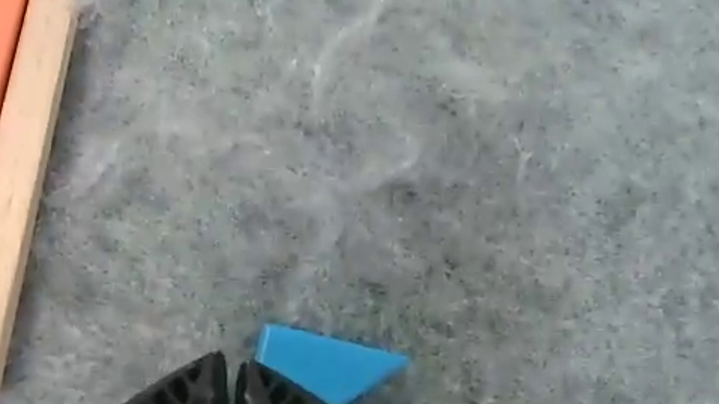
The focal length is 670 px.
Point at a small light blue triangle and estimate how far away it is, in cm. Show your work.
Position in the image: (335, 361)
Edge pixels: (256, 353), (378, 383)
Size in the image = √((378 − 256)² + (383 − 353)²) = 126 px
True size ≈ 2.8 cm
Depth = focal length × true size / size in the image = 670 × 2.8 / 126 = 14.9 cm
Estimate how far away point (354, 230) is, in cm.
17.1
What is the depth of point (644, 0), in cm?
21.3
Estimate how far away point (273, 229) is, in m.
0.17
